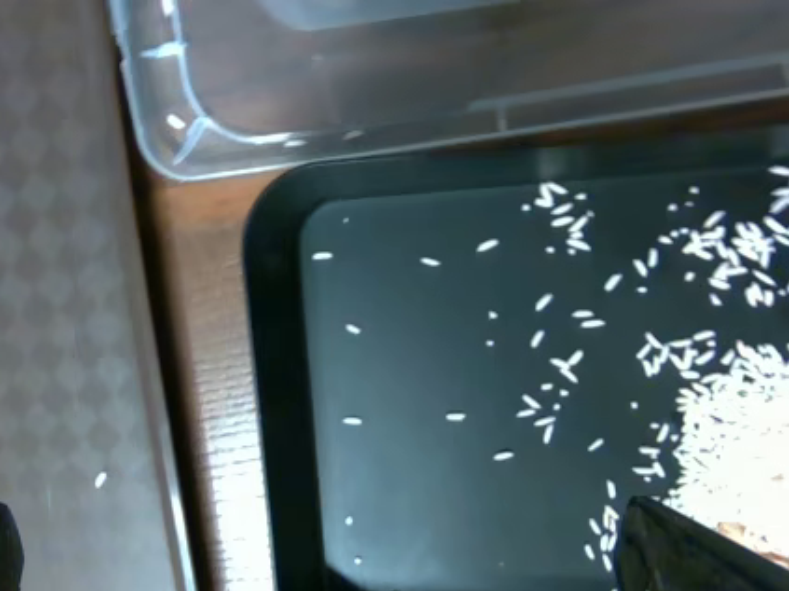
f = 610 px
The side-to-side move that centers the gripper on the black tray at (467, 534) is 59 mm to the right.
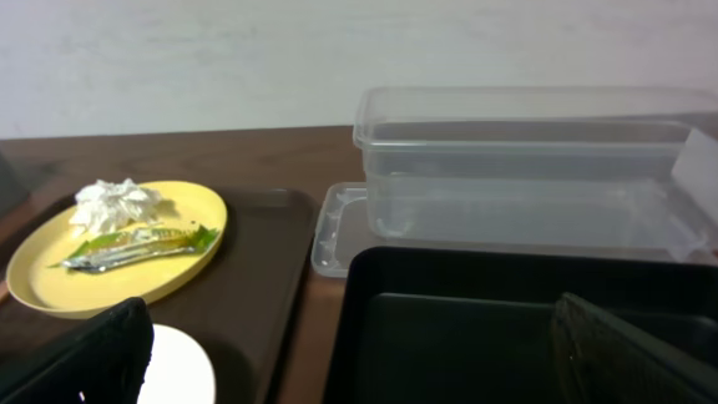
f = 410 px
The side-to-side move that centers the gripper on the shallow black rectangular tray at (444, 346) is 69 mm to the right.
